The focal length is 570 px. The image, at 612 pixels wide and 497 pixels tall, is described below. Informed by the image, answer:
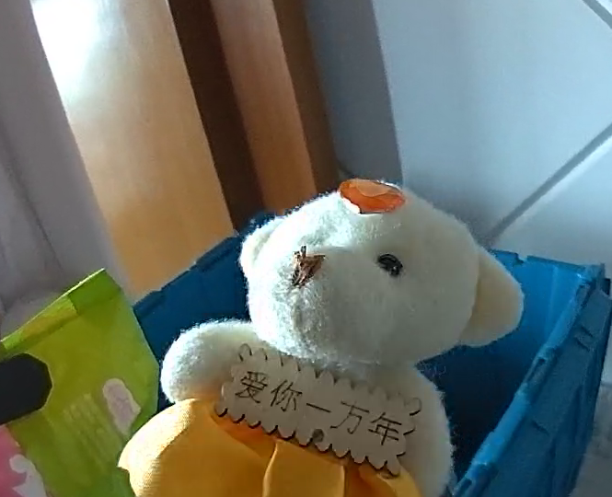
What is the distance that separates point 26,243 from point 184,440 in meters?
1.495

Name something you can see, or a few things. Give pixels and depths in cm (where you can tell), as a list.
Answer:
- packet [62, 456]
- white teddy bear [336, 319]: 9.6 cm
- blue crate [536, 421]: 33.2 cm

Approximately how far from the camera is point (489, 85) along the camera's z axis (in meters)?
0.631

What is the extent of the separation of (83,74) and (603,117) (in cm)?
72.8

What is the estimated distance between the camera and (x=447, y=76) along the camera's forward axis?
658 mm

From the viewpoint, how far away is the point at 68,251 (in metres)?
1.482

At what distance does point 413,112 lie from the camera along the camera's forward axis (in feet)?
2.330

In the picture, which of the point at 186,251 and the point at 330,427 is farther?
the point at 186,251

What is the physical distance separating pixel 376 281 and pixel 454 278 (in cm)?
1.5

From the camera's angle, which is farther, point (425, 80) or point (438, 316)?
point (425, 80)

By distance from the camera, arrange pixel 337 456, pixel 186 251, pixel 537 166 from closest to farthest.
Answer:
1. pixel 337 456
2. pixel 537 166
3. pixel 186 251

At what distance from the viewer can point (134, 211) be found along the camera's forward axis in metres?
0.892

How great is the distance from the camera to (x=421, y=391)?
101mm

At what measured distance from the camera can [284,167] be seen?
747 millimetres

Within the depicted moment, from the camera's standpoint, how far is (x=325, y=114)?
74.7 cm

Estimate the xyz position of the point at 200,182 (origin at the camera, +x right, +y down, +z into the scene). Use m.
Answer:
(-0.145, -0.093, 0.770)

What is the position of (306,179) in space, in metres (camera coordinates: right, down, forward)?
(0.000, -0.090, 0.738)

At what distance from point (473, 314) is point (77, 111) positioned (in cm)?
89.6
